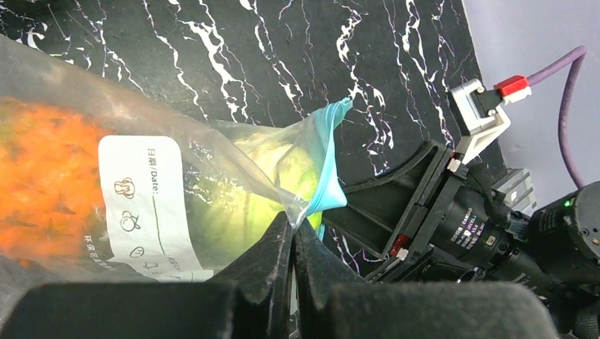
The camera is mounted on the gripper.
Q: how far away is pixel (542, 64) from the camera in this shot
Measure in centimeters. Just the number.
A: 51.0
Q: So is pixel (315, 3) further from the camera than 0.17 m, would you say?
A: Yes.
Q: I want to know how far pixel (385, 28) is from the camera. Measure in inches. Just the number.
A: 17.6
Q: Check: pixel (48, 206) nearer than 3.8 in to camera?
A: No.
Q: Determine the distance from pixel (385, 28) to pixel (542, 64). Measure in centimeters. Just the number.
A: 25.2
